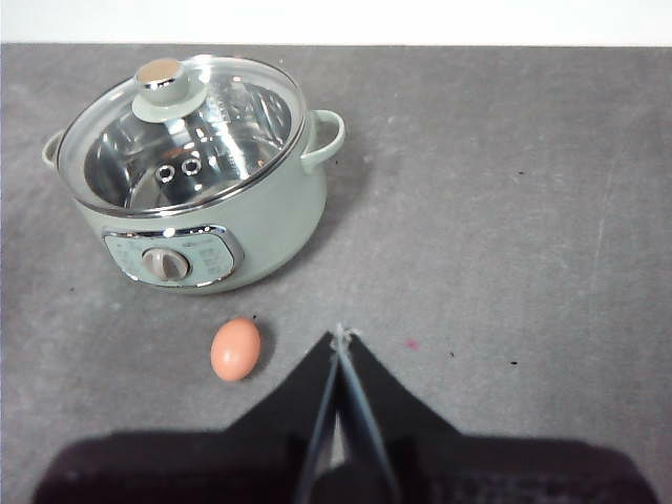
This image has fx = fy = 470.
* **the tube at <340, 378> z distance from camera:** Not found
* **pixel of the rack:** Not in frame
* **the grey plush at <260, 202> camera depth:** Grey plush not found
